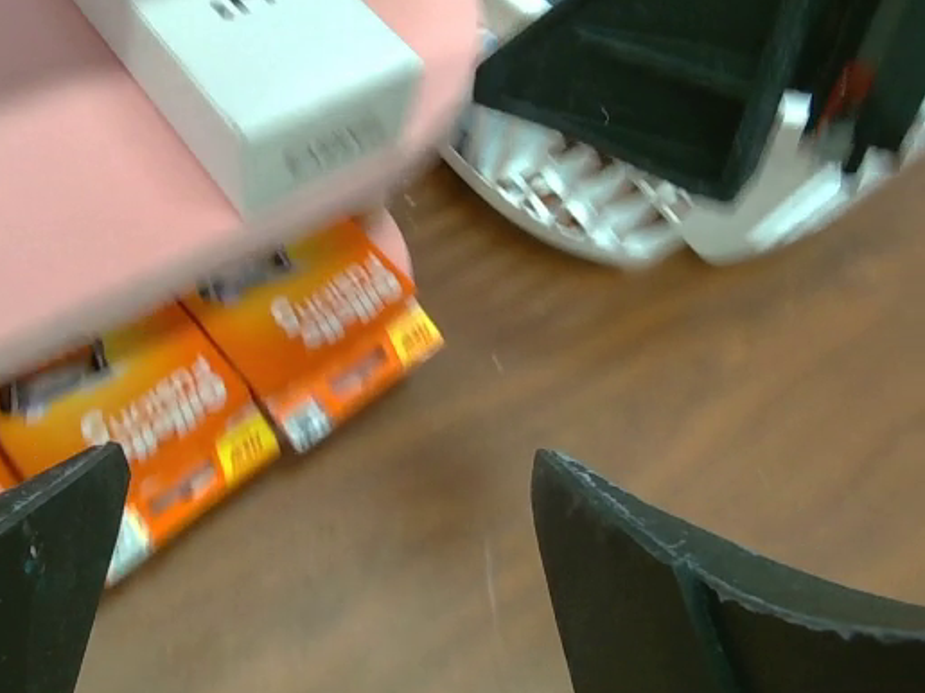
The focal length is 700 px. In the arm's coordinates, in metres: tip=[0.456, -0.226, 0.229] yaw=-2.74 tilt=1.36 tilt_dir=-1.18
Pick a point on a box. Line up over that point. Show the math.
Box: pixel (275, 74)
Spot straight below the gripper: (315, 624)
Error right in the image ≈ -0.016 m
Error up in the image ≈ 0.096 m
Image right, in the arm's axes = (cos(yaw), sin(yaw)) = (cos(-2.74), sin(-2.74)) = (-0.920, -0.391)
Image up, in the arm's axes = (-sin(yaw), cos(yaw)) = (0.391, -0.920)
Move = error right × image right + error up × image up = -0.016 × (-0.920, -0.391) + 0.096 × (0.391, -0.920) = (0.052, -0.082) m
Goal = tip + move = (0.456, -0.226) + (0.052, -0.082) = (0.508, -0.308) m
Length of the move = √(0.052² + (-0.082)²) = 0.097 m
Lined up to begin with (within 0.02 m)? 0.097 ≥ 0.02, so no
